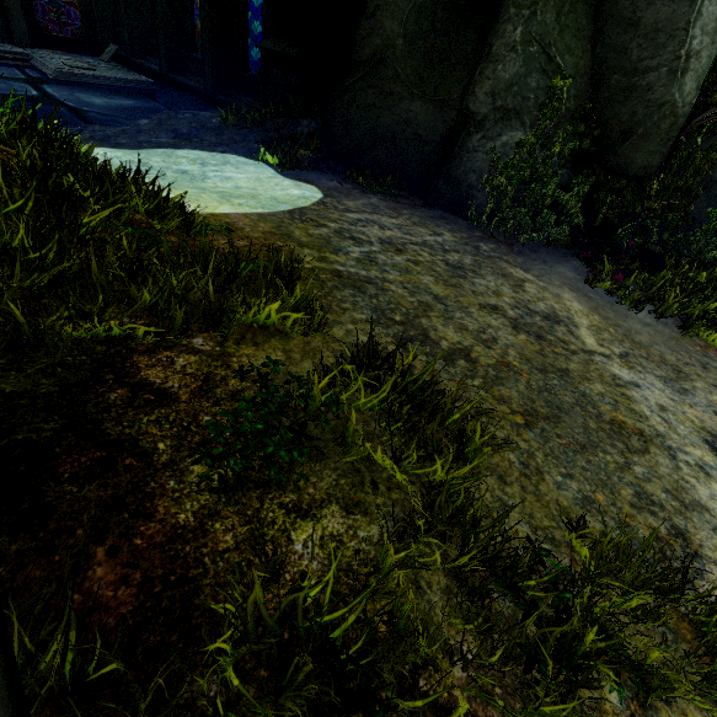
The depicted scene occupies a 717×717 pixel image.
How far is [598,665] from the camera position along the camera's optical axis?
1.46 m

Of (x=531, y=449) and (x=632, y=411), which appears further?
(x=632, y=411)

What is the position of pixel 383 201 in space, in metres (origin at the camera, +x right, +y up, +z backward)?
(0.44, 2.91, -7.35)

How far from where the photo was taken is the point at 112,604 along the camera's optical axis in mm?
1221

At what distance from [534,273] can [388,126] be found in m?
3.85

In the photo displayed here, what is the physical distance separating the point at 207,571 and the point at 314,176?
25.5 ft

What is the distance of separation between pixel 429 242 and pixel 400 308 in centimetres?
264

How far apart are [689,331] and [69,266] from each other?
6.75 m

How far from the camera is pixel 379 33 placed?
6.55 m

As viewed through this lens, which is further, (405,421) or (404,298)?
(404,298)

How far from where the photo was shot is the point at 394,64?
6.49 m

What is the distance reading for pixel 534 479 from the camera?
2417 mm

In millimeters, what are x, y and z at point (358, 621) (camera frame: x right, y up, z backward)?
(-2, -942, -1394)

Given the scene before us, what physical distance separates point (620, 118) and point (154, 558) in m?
7.67

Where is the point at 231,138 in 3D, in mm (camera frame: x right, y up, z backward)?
(-2812, 4855, -8716)

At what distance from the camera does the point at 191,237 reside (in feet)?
11.7

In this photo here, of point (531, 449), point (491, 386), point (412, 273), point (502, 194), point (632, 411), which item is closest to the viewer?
point (531, 449)

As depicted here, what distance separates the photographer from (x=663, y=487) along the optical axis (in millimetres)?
2773

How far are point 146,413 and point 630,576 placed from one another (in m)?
2.46

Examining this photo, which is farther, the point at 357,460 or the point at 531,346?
the point at 531,346

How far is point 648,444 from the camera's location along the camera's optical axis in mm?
3174

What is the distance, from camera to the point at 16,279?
1.91 m

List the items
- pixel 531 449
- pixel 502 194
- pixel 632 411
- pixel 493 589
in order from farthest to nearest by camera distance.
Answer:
pixel 502 194
pixel 632 411
pixel 531 449
pixel 493 589
